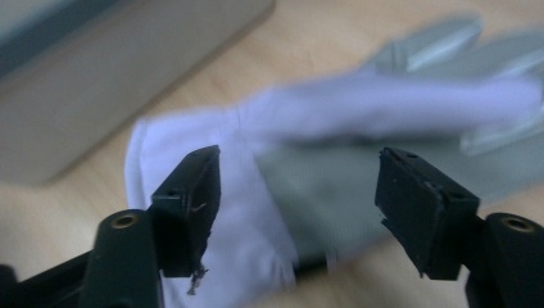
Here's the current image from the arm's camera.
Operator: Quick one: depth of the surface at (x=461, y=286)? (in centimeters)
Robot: 13.1 centimeters
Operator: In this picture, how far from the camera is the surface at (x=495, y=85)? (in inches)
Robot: 4.5 inches
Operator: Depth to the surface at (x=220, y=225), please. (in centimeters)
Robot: 12.6 centimeters
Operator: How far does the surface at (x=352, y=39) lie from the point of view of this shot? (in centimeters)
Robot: 21.2 centimeters
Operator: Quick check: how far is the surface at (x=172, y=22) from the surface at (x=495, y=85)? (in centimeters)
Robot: 17.1 centimeters
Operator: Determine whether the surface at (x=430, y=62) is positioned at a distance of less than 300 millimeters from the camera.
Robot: yep
